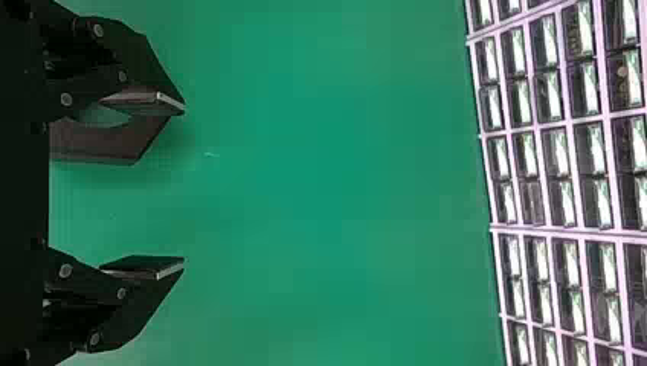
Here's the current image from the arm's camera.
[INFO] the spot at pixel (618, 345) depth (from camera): 18.3 inches
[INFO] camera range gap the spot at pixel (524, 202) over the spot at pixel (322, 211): 4.3 inches
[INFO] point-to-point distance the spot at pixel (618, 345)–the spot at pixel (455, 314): 8.6 inches
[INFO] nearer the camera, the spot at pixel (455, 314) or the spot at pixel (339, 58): the spot at pixel (339, 58)
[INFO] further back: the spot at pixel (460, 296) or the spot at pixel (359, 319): the spot at pixel (460, 296)
